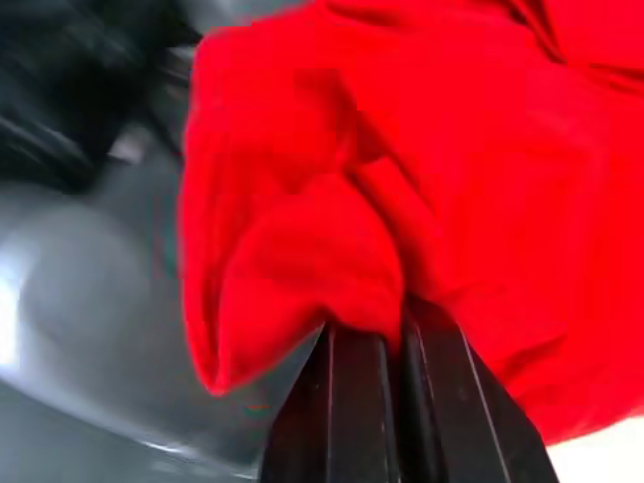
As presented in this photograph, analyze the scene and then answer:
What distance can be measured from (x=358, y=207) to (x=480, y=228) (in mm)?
26

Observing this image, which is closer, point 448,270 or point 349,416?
point 349,416

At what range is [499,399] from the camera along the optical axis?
0.215 ft

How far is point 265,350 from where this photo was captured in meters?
0.077

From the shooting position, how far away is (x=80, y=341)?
0.247 meters

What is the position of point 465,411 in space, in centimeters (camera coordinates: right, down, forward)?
(1.8, 2.1, 6.2)

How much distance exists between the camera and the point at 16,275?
0.233 metres

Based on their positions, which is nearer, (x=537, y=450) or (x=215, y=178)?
(x=537, y=450)

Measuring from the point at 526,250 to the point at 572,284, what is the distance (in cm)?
1.5

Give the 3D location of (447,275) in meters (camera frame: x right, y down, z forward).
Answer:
(0.022, 0.006, 0.087)

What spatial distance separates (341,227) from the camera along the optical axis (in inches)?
3.05

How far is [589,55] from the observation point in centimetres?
11.2

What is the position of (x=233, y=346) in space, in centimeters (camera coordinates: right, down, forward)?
(-1.3, 1.6, 7.7)

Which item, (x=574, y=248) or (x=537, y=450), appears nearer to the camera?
(x=537, y=450)

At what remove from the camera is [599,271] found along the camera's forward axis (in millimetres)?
108

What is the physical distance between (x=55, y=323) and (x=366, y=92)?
0.669 ft

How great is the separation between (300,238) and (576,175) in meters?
0.061

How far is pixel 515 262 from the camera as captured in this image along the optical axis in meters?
0.095

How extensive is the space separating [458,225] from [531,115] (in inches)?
1.18

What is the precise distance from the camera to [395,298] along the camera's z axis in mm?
73

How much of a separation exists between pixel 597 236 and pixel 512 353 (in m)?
0.034
